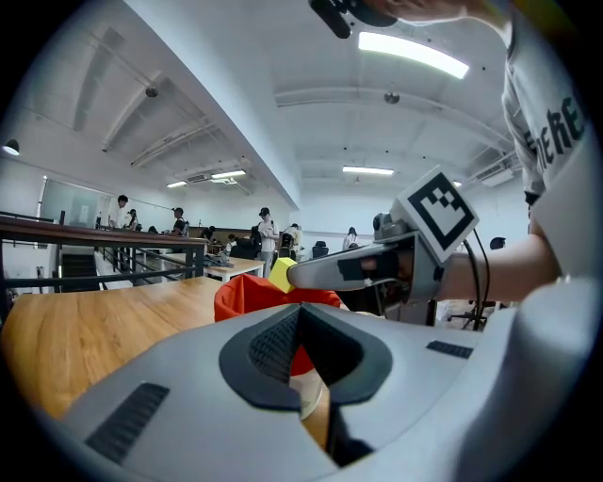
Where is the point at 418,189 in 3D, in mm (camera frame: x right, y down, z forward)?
(99, -38, 94)

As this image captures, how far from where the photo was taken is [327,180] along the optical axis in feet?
14.857

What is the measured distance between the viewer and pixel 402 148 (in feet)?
8.646

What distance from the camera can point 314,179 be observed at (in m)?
4.564

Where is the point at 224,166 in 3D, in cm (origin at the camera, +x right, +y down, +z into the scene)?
(-224.5, -211.1, 376.0)

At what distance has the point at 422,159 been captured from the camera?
278.0 cm

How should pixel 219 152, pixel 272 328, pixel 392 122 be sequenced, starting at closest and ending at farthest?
pixel 272 328, pixel 392 122, pixel 219 152

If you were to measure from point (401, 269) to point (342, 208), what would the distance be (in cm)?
456.4

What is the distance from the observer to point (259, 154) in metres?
1.677

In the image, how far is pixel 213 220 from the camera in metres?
4.669

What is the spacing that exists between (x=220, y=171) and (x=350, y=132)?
3.857m

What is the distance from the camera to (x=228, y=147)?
3041 mm

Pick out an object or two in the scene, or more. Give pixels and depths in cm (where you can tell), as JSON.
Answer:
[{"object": "yellow block", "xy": [280, 272], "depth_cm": 15.7}, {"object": "orange container", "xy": [246, 294]}]

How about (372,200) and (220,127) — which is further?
(372,200)

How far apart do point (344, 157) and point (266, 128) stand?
2.423 meters

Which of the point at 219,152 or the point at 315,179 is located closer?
the point at 219,152

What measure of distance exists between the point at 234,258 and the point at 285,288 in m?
1.956

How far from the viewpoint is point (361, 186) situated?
441.1cm
